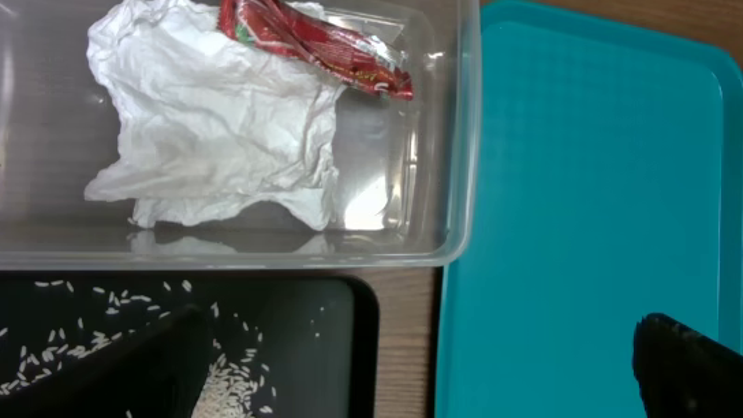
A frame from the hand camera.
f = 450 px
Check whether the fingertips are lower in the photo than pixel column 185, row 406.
no
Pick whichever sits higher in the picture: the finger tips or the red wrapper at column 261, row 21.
the red wrapper at column 261, row 21
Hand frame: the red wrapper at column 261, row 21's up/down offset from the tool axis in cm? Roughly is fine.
4 up
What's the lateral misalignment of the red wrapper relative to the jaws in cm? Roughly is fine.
10 to the left
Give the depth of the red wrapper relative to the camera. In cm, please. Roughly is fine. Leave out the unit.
28
